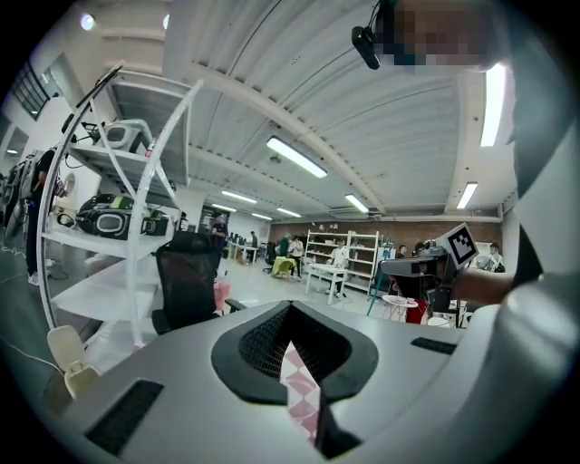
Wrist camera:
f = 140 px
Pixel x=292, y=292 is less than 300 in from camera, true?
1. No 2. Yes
2. Yes
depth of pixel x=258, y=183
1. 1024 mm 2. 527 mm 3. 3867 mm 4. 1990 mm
3. 3867 mm
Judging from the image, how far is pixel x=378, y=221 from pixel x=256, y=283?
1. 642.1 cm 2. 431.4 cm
2. 431.4 cm
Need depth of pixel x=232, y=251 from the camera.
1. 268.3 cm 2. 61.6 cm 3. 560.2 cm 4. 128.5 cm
3. 560.2 cm
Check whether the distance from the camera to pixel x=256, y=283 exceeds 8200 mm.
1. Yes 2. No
2. No
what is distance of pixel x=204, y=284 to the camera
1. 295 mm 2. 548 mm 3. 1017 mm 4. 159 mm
3. 1017 mm
